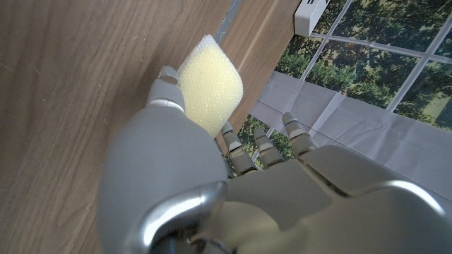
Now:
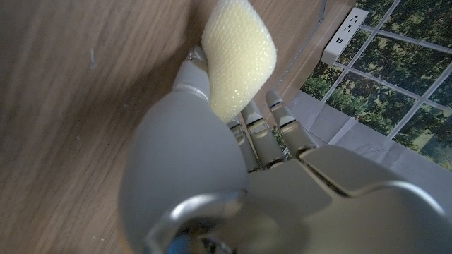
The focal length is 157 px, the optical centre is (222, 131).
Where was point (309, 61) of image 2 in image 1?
[274, 24]
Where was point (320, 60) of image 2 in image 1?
[295, 32]
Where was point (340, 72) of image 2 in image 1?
[319, 43]
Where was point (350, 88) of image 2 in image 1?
[333, 58]
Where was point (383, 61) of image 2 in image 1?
[369, 20]
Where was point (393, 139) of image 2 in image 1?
[395, 111]
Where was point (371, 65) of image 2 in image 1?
[354, 28]
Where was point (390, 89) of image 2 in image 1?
[383, 50]
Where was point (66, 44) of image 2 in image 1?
out of view
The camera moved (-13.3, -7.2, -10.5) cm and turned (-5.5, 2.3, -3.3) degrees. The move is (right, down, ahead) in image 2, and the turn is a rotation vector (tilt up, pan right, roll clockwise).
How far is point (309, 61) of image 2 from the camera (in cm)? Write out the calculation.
In image 1: (274, 24)
Lens distortion: small, but non-square pixels can throw off triangulation
Depth by eye ≈ 46.1 cm
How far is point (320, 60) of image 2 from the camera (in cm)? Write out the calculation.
In image 1: (295, 32)
Lens distortion: small, but non-square pixels can throw off triangulation
Depth by eye ≈ 56.0 cm
